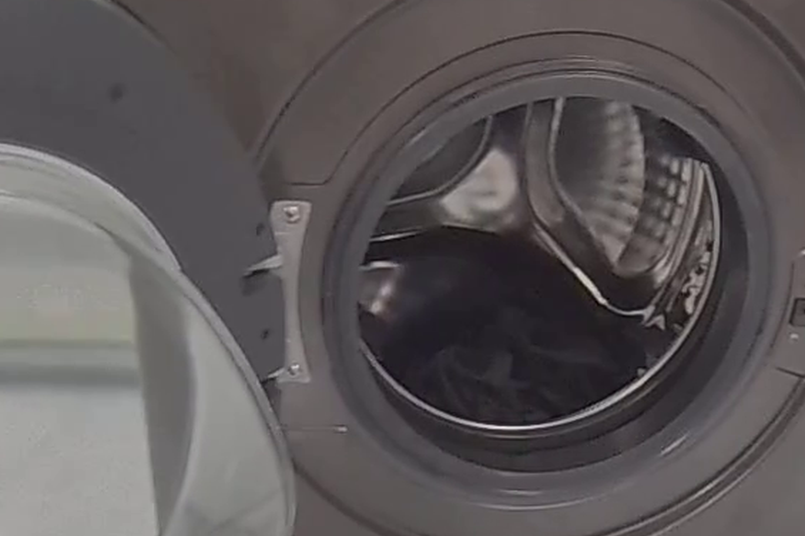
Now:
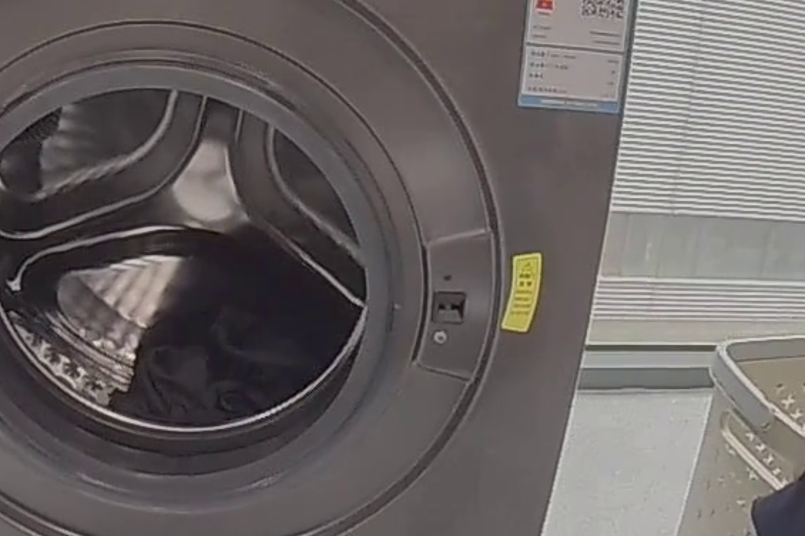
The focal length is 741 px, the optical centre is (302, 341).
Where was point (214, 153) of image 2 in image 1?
[499, 160]
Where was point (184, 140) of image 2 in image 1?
[472, 146]
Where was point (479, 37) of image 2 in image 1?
out of view
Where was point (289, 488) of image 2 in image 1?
[637, 481]
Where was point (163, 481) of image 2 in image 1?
[522, 478]
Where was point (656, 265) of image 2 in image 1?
hidden
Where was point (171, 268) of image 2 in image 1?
[444, 269]
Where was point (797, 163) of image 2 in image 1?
out of view
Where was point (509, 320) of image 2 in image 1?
out of view
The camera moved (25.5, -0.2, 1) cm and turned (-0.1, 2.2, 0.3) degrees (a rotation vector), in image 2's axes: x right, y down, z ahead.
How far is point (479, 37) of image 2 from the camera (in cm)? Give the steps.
Same point in image 1: out of view, so can't triangulate
Depth ≈ 40.5 cm
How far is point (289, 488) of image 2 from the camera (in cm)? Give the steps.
Same point in image 1: (637, 481)
Lens distortion: too large to triangulate
Depth ≈ 55.4 cm
